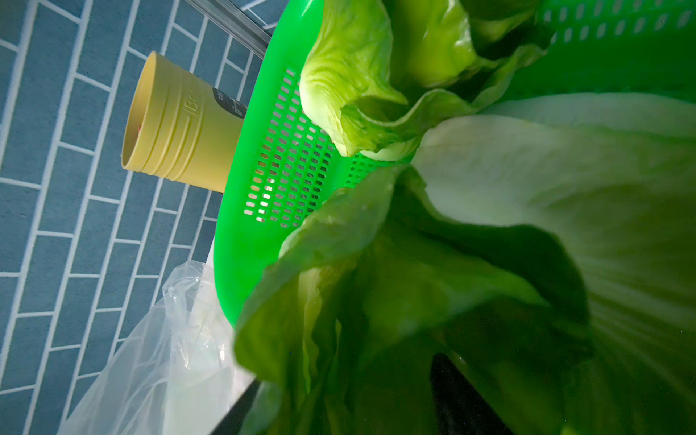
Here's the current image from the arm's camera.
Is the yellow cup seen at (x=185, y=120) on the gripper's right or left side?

Left.

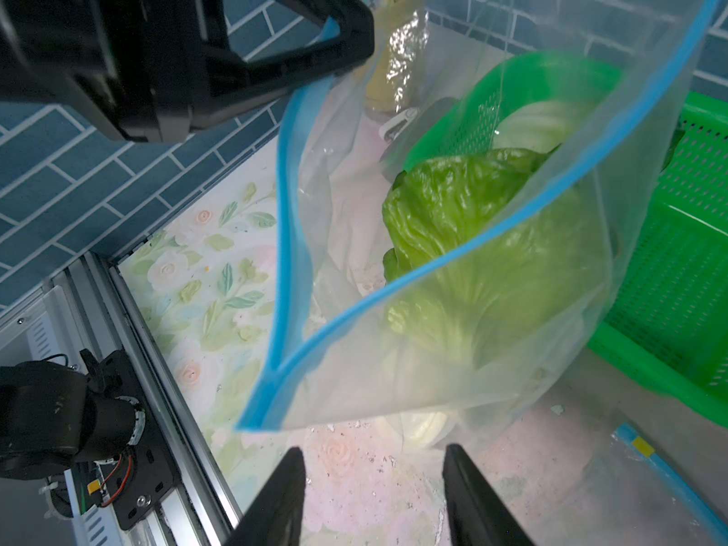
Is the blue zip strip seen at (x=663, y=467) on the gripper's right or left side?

Right.

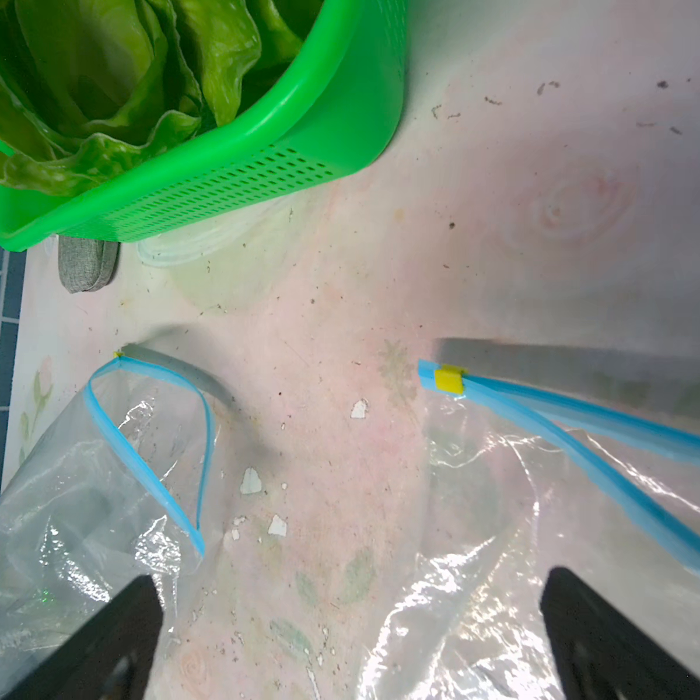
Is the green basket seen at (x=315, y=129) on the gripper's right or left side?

Left.

